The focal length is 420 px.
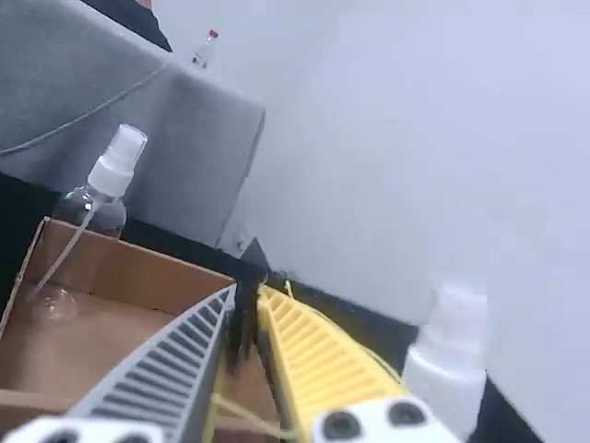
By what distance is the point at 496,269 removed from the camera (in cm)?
73.8

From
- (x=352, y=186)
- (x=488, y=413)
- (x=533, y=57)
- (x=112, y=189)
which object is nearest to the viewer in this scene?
(x=112, y=189)

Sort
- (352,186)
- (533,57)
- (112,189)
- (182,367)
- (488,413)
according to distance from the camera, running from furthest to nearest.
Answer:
(352,186) > (533,57) > (488,413) > (112,189) > (182,367)

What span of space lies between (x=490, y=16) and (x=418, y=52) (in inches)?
7.31

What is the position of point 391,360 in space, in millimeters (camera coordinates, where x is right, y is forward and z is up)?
(134, 533, -183)

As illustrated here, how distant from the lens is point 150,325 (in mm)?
339

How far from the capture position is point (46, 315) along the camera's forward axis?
0.288m

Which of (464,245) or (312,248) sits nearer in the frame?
(464,245)

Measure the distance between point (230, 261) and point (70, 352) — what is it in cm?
26.4

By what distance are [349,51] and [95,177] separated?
1213mm

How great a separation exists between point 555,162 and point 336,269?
1.805 feet

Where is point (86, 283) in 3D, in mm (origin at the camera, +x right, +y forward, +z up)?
(-147, 310, -50)

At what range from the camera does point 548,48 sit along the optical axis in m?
0.782

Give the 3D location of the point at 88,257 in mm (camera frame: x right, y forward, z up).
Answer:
(-138, 295, -29)

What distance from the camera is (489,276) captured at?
74.4 cm

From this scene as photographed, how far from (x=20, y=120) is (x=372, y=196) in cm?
76.8

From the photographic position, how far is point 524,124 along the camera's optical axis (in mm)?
773

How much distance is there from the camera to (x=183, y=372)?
0.289 ft

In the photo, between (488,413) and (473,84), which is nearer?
(488,413)

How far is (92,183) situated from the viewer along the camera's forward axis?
26.9 centimetres

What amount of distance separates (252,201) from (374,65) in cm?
67.0

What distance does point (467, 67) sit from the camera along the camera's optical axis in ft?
3.020

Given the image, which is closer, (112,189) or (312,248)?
(112,189)
